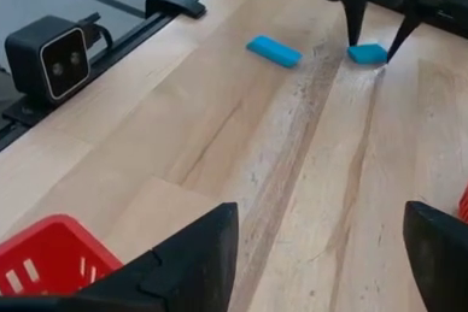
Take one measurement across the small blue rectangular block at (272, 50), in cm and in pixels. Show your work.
Real size: about 5.2 cm
Edges: (252, 40), (297, 62)
Apparent size = sqrt((297 - 252)^2 + (62 - 40)^2) = 50 px
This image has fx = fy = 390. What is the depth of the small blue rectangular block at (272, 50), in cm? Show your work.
Depth = focal length * real size / apparent size = 390 * 5.2 / 50 = 40.6 cm
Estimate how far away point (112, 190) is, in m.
0.249
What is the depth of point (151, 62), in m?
0.353
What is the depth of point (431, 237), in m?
0.090
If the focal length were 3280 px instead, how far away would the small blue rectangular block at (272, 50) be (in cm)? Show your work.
Depth = focal length * real size / apparent size = 3280 * 5.2 / 50 = 341.1 cm
